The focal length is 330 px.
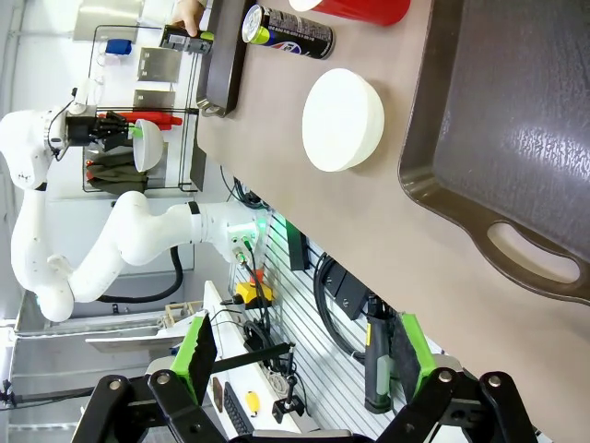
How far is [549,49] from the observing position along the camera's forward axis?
173 millimetres

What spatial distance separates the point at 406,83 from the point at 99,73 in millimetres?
4119

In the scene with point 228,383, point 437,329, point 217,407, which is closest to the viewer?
point 437,329

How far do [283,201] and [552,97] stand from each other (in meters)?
0.421

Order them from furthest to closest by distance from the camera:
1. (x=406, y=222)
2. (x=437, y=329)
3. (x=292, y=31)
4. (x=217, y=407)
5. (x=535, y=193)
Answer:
(x=217, y=407), (x=292, y=31), (x=406, y=222), (x=437, y=329), (x=535, y=193)

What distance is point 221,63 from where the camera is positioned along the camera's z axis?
0.726m

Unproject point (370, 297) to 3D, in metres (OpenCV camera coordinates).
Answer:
(0.127, 0.118, 0.555)

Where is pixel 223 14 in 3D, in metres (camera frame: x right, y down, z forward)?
(-0.186, -0.550, 0.724)

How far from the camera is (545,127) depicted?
7.53 inches

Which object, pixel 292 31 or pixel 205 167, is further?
pixel 205 167

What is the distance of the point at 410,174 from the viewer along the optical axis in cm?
29.4

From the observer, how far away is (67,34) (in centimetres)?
278.4

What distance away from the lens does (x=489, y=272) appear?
0.246 meters

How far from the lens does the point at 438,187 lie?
28.5 cm

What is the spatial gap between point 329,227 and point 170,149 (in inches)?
139.77

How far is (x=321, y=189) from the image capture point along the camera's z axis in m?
0.452

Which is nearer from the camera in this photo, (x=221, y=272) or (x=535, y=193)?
(x=535, y=193)

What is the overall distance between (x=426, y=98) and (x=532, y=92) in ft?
0.323

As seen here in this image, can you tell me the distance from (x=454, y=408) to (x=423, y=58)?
274mm

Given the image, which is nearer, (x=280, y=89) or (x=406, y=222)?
(x=406, y=222)

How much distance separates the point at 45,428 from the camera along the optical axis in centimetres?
210.0

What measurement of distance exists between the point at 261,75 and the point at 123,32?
12.486 ft

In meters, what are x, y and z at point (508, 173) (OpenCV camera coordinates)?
(0.168, -0.044, 0.225)
